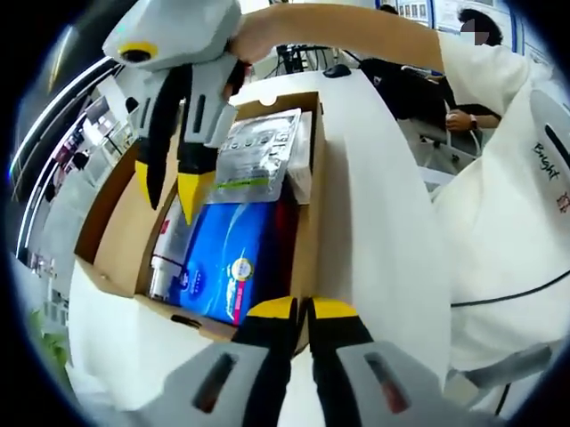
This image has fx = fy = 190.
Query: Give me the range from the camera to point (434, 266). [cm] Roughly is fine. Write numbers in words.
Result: sixteen centimetres
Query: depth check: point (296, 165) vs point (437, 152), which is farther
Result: point (437, 152)
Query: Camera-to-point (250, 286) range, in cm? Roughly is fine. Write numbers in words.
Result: thirteen centimetres
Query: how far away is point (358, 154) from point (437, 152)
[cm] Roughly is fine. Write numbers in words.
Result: one hundred forty-four centimetres
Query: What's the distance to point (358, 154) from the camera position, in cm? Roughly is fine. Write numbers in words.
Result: twenty-seven centimetres
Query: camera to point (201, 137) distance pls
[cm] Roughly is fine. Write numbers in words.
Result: ten centimetres
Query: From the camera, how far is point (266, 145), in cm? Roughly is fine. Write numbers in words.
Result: twenty-one centimetres
